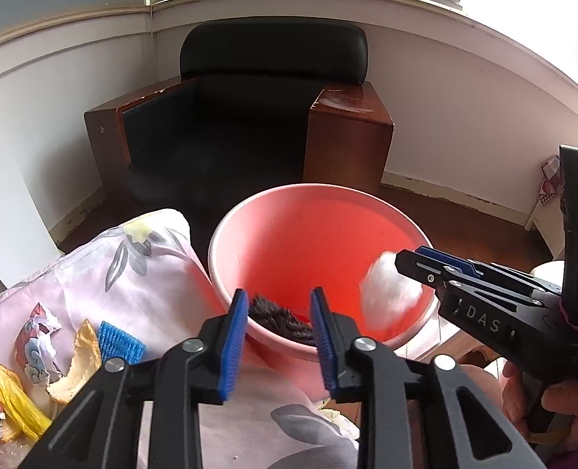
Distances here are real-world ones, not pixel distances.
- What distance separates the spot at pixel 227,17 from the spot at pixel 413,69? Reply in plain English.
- Roughly 91.1 cm.
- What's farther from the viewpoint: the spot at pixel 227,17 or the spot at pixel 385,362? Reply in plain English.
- It would be the spot at pixel 227,17.
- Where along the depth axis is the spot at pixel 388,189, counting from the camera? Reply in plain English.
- Roughly 134.0 cm from the viewpoint.
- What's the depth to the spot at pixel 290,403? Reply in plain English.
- 16.4 cm or so.
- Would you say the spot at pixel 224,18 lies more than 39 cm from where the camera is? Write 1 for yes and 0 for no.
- 1
